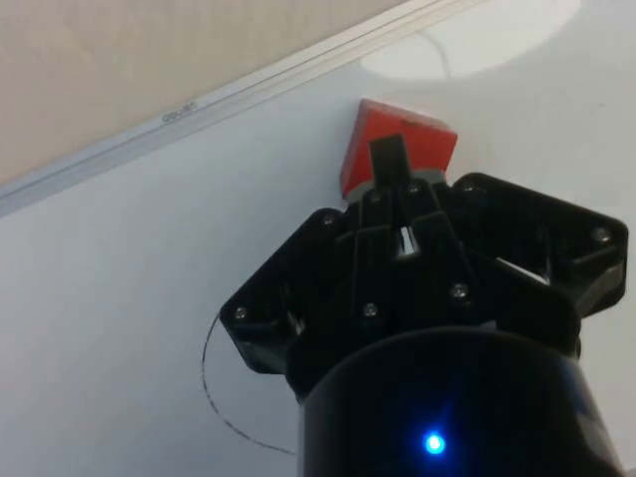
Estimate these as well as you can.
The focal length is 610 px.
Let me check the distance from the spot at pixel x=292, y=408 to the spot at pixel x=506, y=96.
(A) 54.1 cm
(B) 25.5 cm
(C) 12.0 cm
B
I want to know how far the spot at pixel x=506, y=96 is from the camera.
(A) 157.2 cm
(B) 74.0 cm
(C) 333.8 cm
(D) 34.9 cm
D
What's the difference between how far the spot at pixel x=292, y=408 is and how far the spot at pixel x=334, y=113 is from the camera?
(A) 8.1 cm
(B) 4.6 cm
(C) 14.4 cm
A
